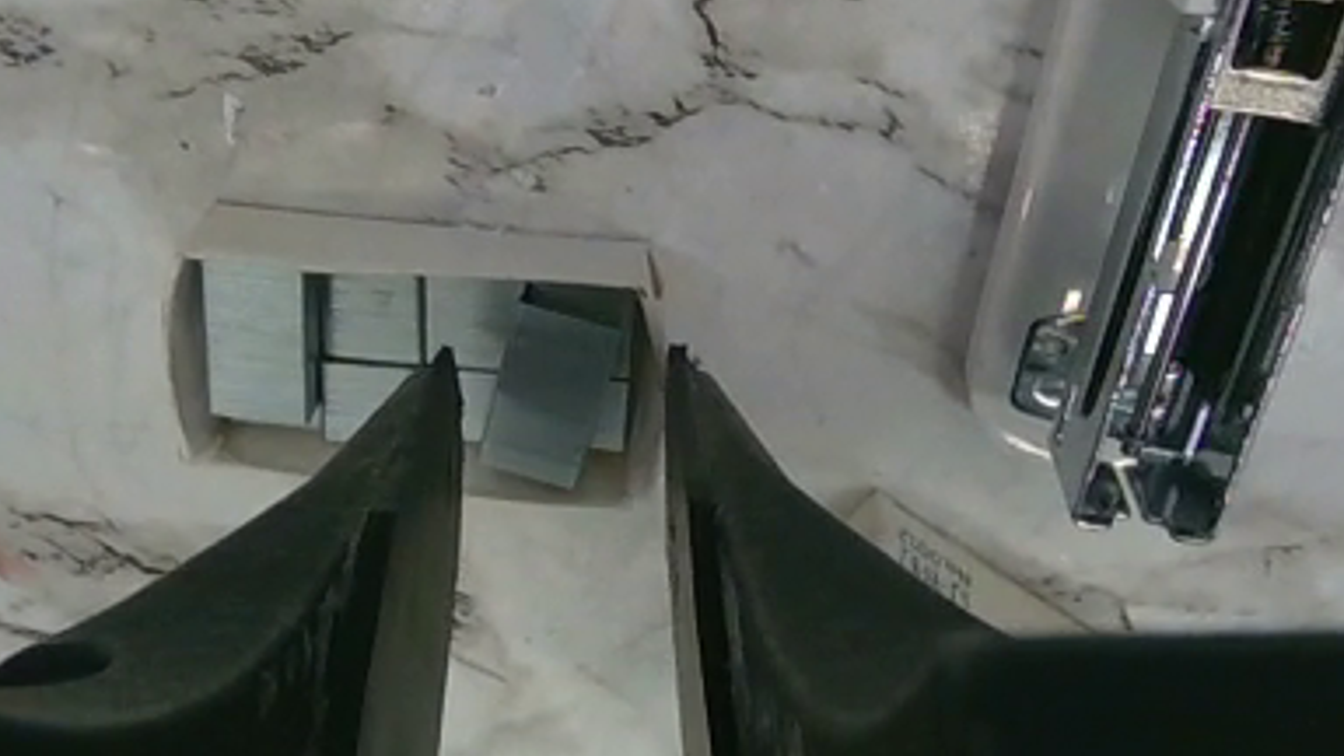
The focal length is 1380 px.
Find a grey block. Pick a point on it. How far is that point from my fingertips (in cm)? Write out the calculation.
Where the fingertips would meet: pixel (562, 399), depth ≈ 14.9 cm
Grey block: pixel (264, 313), depth ≈ 16.2 cm
Forward = object depth − fingertip depth = 16.2 − 14.9 = 1.3 cm
Right of the fingertips ≈ -3.6 cm
Down from the fingertips ≈ -0.8 cm
Total distance = √(forward² + right² + down²) = √(1.3² + (-3.6)² + (-0.8)²) = 3.9 cm
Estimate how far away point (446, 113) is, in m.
0.160
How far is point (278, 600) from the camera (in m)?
0.085
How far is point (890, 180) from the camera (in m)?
0.158
